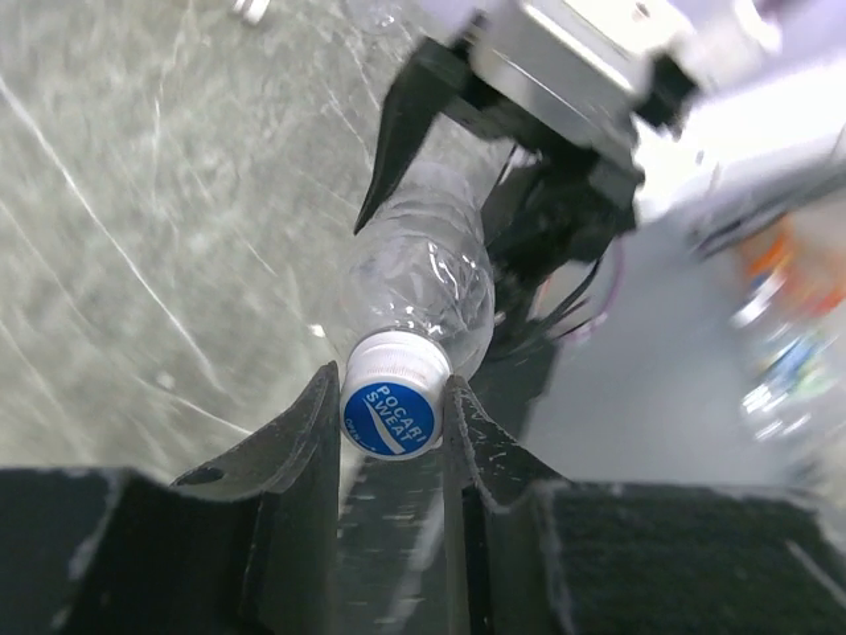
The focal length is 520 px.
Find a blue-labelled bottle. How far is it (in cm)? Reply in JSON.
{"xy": [413, 320], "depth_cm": 16.0}
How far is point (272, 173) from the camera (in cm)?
40.8
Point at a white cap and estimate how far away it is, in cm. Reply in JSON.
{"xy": [398, 369], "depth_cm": 13.4}
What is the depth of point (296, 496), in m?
0.073
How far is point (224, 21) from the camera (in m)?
0.441
